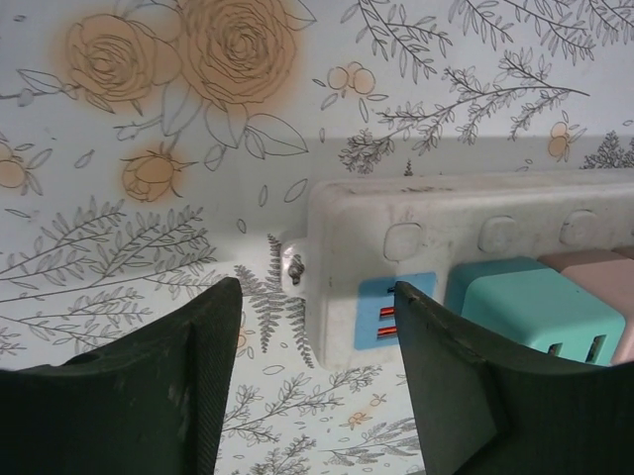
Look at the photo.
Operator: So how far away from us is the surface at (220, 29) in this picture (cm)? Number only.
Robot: 13.1
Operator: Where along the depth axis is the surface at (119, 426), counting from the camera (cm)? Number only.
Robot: 6.1
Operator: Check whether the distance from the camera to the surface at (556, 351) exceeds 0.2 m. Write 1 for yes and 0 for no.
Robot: 0
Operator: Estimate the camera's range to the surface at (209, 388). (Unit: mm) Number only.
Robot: 107
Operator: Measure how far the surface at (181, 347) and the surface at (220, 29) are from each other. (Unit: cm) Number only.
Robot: 10.5
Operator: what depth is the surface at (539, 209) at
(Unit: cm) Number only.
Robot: 15.8
